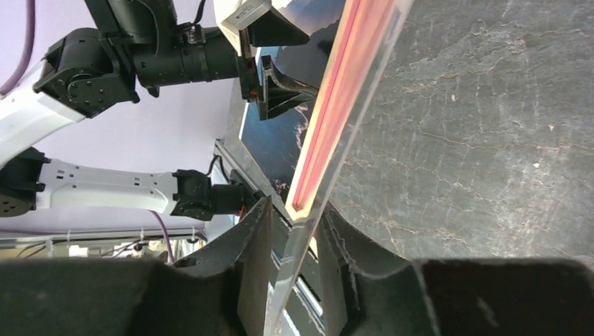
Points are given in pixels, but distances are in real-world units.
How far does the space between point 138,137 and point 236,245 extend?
844 millimetres

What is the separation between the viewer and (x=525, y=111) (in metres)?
0.200

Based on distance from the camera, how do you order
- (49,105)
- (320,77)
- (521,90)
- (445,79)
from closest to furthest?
(521,90), (445,79), (49,105), (320,77)

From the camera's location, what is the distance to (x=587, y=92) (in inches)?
6.83

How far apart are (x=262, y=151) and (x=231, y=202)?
0.126 meters

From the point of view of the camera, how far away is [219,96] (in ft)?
2.851

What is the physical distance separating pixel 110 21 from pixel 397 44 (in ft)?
0.885

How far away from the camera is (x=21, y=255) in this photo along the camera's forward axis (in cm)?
76.8

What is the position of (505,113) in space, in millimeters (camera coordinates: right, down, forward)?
(143, -37, 211)

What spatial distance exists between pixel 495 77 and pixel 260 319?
0.223 metres

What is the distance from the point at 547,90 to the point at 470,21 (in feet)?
0.266

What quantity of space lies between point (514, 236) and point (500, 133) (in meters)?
0.070

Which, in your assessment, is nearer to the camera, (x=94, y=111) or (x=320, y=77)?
(x=94, y=111)

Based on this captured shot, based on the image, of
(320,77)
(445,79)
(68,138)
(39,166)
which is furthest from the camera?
(68,138)

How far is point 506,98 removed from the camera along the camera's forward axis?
0.211 meters

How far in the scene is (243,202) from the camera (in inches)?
24.86

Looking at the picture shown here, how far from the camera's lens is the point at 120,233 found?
2.820 feet

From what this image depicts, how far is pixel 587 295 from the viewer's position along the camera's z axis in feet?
0.102

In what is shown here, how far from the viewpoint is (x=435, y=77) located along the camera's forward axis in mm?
261

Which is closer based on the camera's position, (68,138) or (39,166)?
(39,166)

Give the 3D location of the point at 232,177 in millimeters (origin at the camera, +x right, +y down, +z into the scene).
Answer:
(-151, 23, 726)

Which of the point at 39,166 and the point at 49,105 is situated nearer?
the point at 49,105

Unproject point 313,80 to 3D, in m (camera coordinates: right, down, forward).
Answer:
(0.023, -0.123, 0.433)
